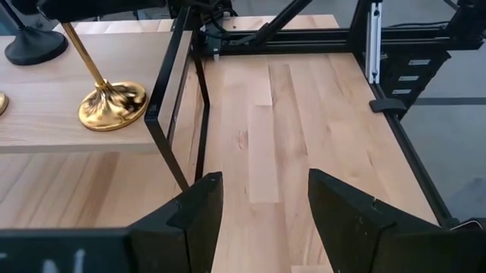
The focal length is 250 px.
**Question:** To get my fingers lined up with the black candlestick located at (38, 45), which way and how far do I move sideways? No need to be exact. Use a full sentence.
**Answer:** The TCP must translate sideways to align with the black candlestick located at (38, 45), by 10 inches left.

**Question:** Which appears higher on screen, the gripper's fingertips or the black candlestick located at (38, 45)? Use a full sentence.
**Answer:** The black candlestick located at (38, 45) is higher in the image.

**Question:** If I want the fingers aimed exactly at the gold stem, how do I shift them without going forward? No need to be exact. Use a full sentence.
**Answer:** The horizontal and vertical correction to target the gold stem is 6 inches left and 3 inches up.

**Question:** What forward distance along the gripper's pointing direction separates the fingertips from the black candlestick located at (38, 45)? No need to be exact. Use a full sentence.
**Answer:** The axial distance from the jaws to the black candlestick located at (38, 45) is 9 inches.

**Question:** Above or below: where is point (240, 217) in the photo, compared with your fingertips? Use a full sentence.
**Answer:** Point (240, 217) appears below the fingertips in the photo.

